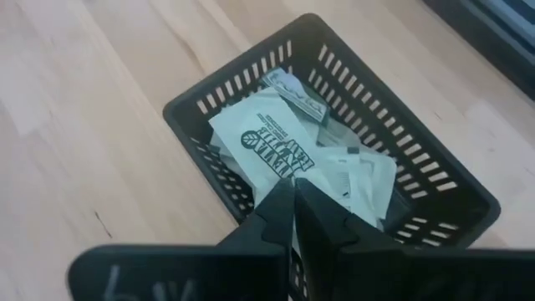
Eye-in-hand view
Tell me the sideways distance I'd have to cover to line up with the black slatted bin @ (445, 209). 9.5 centimetres to the right to line up with the black slatted bin.
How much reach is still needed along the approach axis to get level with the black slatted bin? Around 4.2 centimetres forward.
